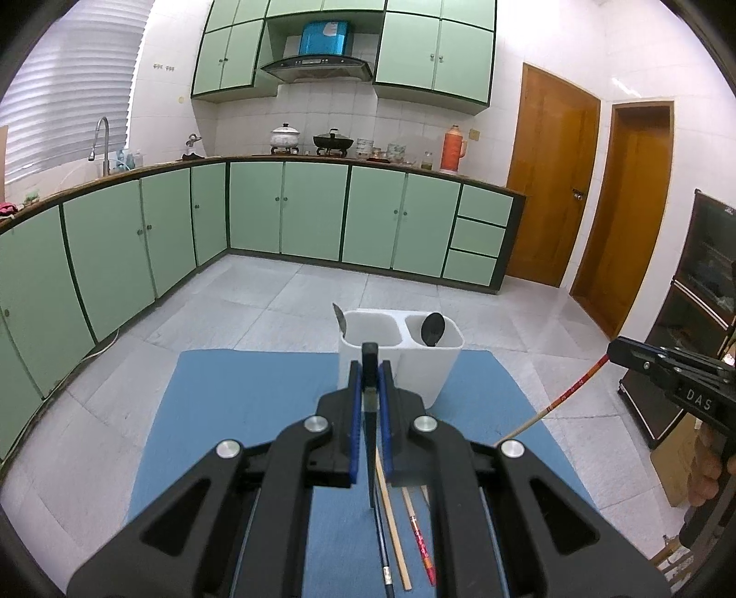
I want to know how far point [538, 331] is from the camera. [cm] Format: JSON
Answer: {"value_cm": 163.5}
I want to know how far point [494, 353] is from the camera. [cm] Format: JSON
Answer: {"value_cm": 138.2}
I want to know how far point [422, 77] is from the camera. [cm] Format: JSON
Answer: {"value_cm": 142.1}
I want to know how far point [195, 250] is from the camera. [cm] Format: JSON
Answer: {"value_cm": 163.1}
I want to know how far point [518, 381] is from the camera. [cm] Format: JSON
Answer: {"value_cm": 119.9}
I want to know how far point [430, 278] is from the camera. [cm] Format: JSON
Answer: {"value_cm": 202.6}
